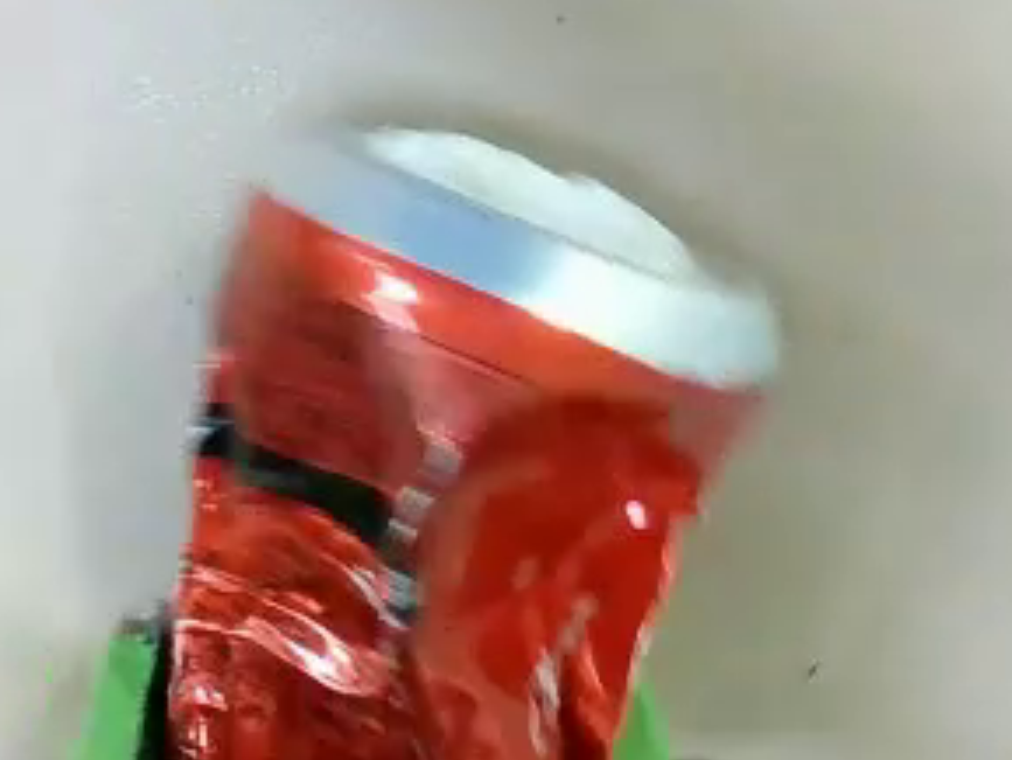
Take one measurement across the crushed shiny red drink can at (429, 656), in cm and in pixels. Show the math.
Physical size ≈ 4.6 cm
Edges: (183, 572), (617, 721)
Apparent size = √((617 - 183)² + (721 - 572)²) = 459 px
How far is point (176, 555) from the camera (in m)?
0.153
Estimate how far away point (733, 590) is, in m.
0.152
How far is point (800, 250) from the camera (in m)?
0.139
